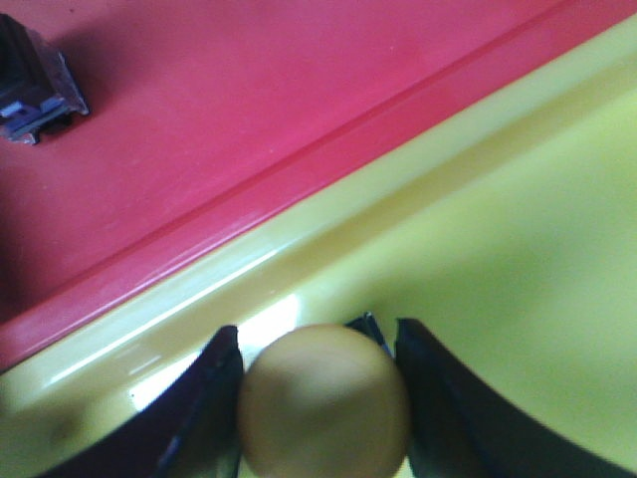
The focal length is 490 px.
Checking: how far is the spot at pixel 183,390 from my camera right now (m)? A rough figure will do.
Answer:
The spot at pixel 183,390 sits about 0.08 m away.
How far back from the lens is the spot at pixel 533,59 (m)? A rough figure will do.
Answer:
0.18 m.
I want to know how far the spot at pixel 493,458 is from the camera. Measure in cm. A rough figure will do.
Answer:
Approximately 6 cm.
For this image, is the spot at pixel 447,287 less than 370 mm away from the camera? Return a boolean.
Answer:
True
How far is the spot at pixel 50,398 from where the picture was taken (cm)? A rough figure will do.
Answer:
Maybe 18 cm.
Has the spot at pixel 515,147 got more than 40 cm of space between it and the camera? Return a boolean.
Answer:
False
